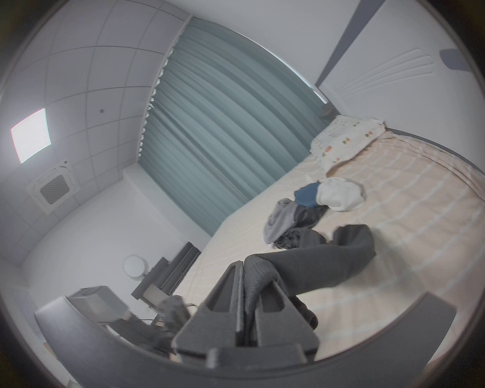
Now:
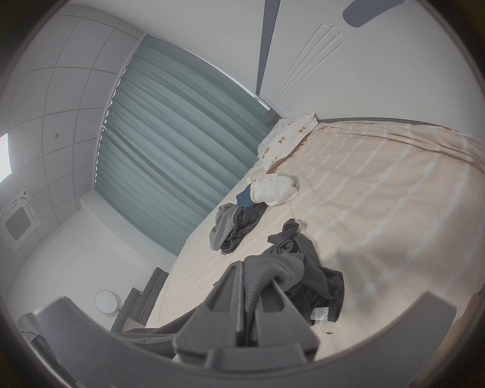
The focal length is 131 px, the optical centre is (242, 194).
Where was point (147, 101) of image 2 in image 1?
[197, 83]
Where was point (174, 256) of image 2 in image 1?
[208, 235]
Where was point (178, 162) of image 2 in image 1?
[225, 146]
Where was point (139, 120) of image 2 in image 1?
[187, 100]
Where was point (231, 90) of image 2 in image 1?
[286, 77]
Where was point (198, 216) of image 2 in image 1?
[237, 201]
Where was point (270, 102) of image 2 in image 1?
[331, 96]
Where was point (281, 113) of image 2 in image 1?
[341, 109]
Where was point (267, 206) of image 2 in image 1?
[329, 209]
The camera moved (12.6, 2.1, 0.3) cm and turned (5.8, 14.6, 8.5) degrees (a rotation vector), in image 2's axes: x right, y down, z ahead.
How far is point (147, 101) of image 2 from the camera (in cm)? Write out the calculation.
Match in image 1: (197, 83)
Lens distortion: too large to triangulate
Estimated depth ≈ 134.2 cm
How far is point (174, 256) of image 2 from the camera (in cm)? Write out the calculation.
Match in image 1: (208, 235)
Lens distortion: too large to triangulate
Estimated depth ≈ 269.3 cm
